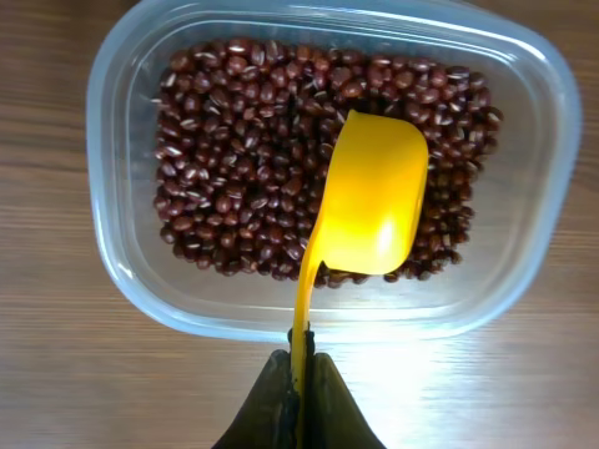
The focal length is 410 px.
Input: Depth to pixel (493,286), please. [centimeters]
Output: The camera is 24.5 centimeters from pixel (493,286).
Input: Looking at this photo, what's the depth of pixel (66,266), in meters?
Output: It's roughly 0.211 meters from the lens.
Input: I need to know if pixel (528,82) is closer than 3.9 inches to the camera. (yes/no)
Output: no
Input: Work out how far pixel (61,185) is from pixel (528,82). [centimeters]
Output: Around 23.7 centimeters, point to point.
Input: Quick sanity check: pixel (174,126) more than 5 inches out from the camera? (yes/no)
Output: yes
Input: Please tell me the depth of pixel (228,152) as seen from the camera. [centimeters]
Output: It's 18.9 centimeters away.
